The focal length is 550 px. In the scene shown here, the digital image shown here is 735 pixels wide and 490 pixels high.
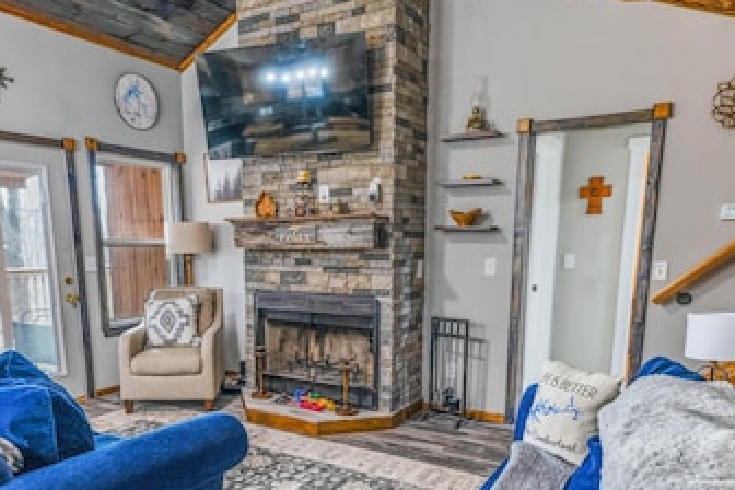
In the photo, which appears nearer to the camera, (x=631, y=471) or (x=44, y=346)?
(x=631, y=471)

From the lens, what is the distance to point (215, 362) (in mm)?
4065

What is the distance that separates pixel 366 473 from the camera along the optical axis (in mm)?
2819

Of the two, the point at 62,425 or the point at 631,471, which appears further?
the point at 62,425

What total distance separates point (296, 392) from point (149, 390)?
1.09 meters

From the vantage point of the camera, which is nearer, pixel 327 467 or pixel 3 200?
pixel 327 467

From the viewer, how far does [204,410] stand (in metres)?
3.99

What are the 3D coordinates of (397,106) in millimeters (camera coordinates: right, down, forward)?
(163, -826, 3636)

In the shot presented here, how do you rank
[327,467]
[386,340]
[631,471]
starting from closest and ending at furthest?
[631,471]
[327,467]
[386,340]

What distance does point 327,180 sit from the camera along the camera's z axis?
3.83 metres

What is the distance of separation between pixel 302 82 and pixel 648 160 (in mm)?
2153

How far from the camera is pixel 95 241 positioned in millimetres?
4299

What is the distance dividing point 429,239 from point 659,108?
150 centimetres

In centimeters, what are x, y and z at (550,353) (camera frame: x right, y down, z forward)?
(139, 87, 427)

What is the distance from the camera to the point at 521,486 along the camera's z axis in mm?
1628

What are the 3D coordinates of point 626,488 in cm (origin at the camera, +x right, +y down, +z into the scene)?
(47, 45, 99)

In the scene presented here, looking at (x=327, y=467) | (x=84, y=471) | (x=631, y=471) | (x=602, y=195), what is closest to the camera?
(x=631, y=471)

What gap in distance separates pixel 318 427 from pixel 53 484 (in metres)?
2.28

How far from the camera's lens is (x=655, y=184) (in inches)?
130

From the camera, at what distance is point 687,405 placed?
1237 mm

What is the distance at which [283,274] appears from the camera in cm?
397

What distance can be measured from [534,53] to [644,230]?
1.26m

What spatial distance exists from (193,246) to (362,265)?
5.53ft
